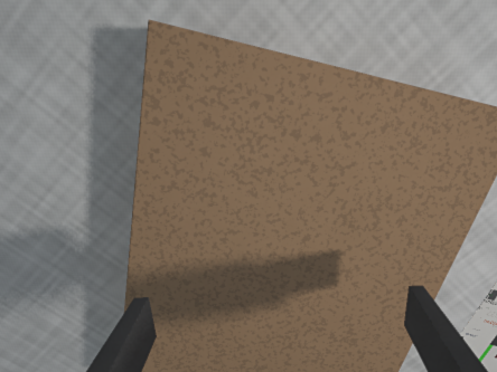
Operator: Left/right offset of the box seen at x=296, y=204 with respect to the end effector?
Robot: 0.9 centimetres right
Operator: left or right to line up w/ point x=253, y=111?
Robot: left
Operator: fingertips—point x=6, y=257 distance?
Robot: approx. 20.5 centimetres
